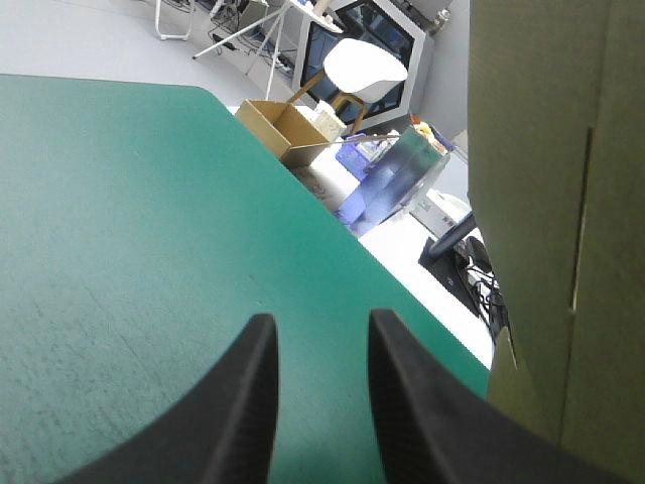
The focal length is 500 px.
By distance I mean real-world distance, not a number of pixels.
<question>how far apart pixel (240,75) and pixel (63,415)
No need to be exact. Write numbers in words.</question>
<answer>Three hundred ninety-eight centimetres.</answer>
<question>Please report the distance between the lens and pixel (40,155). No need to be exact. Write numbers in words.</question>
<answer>Fifty-two centimetres.</answer>
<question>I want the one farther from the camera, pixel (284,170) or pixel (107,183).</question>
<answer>Pixel (284,170).</answer>
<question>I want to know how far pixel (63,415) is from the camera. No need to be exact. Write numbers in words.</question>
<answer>Thirty-four centimetres.</answer>
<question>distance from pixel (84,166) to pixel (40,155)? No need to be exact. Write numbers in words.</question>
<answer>Four centimetres.</answer>
